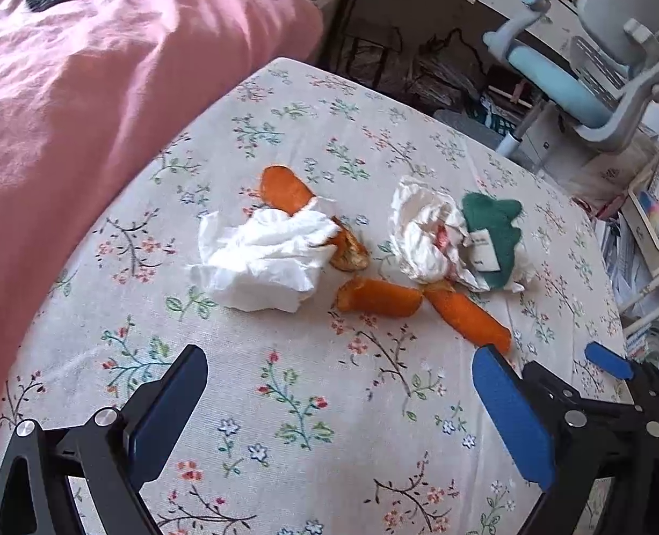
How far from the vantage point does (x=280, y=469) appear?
0.443 feet

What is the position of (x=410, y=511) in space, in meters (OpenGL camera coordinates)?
(0.042, -0.131, -0.138)

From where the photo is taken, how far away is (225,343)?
6.35 inches

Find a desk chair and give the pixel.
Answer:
[613,55]

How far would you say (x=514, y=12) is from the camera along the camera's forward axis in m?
0.71

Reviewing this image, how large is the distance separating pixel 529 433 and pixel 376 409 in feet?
0.35

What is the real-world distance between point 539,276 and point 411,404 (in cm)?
19.6

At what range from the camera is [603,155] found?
0.67 metres

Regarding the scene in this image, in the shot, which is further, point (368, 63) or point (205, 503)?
point (368, 63)

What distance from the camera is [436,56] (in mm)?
1198

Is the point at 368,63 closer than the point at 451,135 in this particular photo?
No

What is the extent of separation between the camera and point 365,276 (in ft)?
0.70

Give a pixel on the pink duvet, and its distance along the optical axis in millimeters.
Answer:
(71, 121), 159 millimeters

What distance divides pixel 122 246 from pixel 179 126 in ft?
0.41

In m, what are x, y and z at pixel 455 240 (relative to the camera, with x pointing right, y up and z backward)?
(0.088, 0.018, -0.220)

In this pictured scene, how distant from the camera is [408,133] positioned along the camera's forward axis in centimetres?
32.7

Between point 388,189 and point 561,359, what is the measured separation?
213 mm

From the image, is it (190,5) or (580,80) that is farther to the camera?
(580,80)

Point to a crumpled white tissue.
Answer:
(262, 258)

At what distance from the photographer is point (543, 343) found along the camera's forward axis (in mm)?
230
